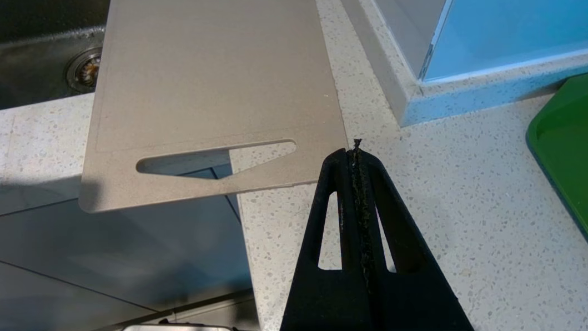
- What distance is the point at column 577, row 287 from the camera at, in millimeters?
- 258 mm
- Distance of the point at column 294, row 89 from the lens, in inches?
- 14.1 in
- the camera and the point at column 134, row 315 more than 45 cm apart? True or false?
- true
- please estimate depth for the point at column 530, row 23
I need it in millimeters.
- 280 mm
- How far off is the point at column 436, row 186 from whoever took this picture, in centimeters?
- 30.8 cm
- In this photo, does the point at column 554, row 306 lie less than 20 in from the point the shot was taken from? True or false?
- true
